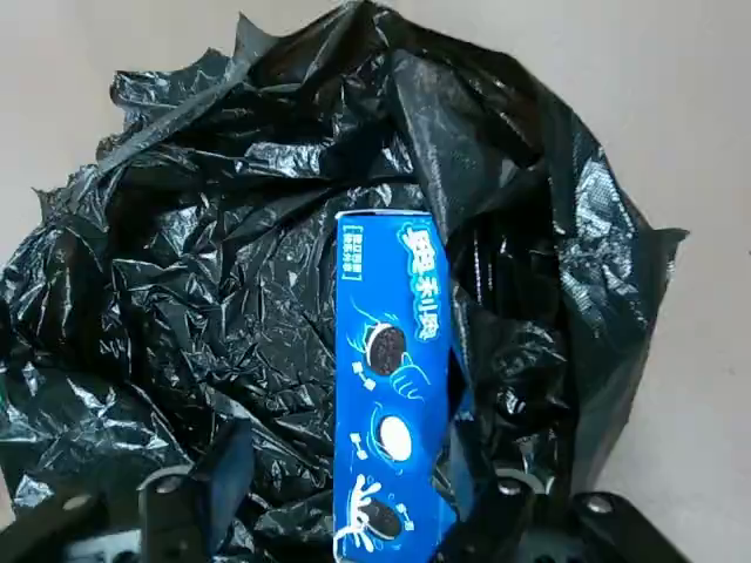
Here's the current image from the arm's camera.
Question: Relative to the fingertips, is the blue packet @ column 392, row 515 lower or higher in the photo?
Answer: lower

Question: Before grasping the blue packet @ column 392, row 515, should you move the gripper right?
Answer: yes

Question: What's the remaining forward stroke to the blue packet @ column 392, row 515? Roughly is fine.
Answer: about 5 centimeters

